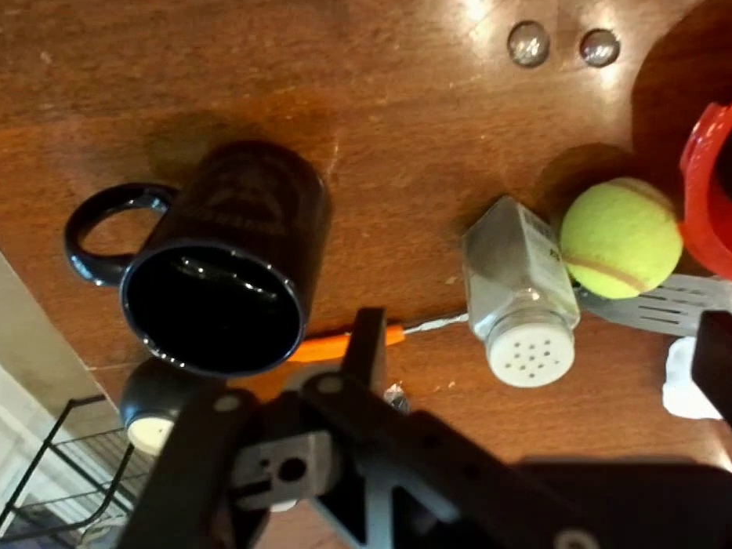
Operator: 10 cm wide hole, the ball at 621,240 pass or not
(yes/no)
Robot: Yes
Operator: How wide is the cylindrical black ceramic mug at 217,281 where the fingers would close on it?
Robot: Roughly 10.4 cm
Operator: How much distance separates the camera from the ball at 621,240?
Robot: Roughly 28.5 cm
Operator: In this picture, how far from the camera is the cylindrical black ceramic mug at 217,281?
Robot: Roughly 29.5 cm
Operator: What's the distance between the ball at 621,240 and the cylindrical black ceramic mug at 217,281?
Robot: Roughly 20.5 cm
